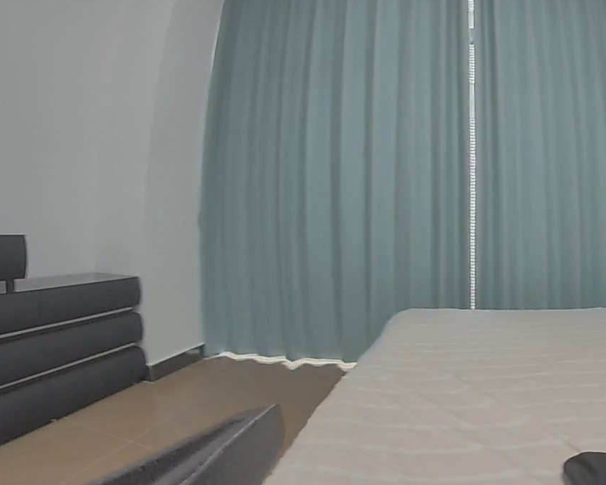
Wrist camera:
Operator: Estimate depth: pixel (490,458).
[A] 0.4 metres
[B] 0.2 metres
[C] 0.8 metres
Robot: A
Operator: Estimate depth: pixel (308,300).
[A] 4.4 metres
[B] 6.4 metres
[C] 2.2 metres
[D] 3.1 metres
Robot: C
Operator: Estimate depth: pixel (265,188).
[A] 4.0 metres
[B] 2.3 metres
Robot: B
Operator: Estimate depth: pixel (442,130).
[A] 1.0 metres
[B] 1.8 metres
Robot: B
Operator: Estimate depth: pixel (201,352).
[A] 2.4 metres
[B] 5.1 metres
[C] 10.7 metres
[D] 22.5 metres
Robot: A
Operator: Estimate depth: pixel (161,287).
[A] 1.4 metres
[B] 2.1 metres
Robot: B
Operator: Depth of pixel (535,300) from the viewer?
[A] 4.3 metres
[B] 2.6 metres
[C] 1.6 metres
Robot: C
